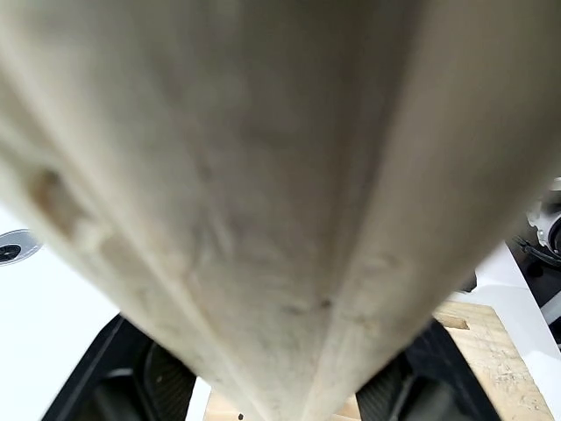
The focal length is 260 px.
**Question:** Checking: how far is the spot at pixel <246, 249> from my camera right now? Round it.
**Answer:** 2 inches

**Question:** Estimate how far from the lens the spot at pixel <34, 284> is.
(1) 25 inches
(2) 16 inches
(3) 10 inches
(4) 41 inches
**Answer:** (3)

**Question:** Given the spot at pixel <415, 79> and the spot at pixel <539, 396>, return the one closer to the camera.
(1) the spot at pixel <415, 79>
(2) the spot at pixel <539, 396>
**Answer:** (1)

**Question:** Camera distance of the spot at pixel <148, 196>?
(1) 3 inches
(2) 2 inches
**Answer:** (2)

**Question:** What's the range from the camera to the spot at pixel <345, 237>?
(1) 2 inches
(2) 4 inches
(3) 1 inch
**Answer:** (1)

